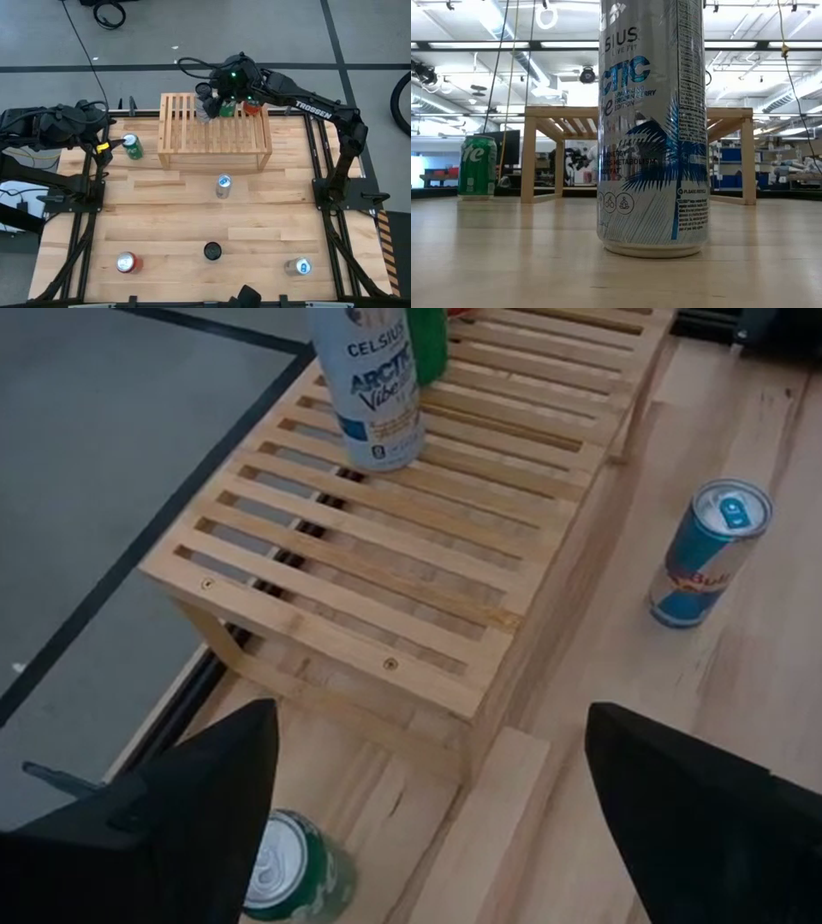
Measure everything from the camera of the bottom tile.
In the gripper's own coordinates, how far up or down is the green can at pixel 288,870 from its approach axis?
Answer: 7.3 in down
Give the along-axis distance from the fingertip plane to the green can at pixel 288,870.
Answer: 6.7 in
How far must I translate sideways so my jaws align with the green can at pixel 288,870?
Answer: 2.8 in to the left
